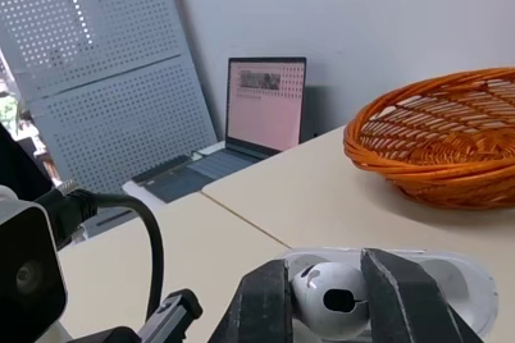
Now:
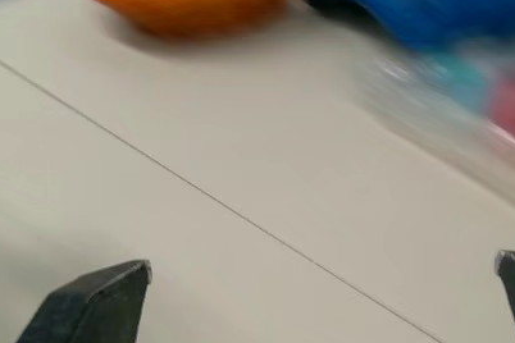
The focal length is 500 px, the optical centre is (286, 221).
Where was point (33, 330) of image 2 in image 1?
on the gripper
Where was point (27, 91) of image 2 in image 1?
hidden
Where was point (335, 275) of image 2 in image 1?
out of view
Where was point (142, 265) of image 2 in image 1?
on the gripper
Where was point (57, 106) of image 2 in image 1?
hidden
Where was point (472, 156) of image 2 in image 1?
out of view
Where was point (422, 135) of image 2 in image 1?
out of view
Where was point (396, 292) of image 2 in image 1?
out of view
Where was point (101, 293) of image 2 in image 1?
on the gripper
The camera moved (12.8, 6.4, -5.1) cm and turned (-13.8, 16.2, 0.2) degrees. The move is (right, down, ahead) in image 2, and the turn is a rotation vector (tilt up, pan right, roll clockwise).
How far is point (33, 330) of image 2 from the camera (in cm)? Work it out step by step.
In image 1: it moves with the camera, so can't triangulate
Estimated depth ≈ 6.8 cm
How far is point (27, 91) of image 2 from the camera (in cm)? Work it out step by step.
In image 1: hidden, so can't triangulate
Estimated depth ≈ 52.0 cm
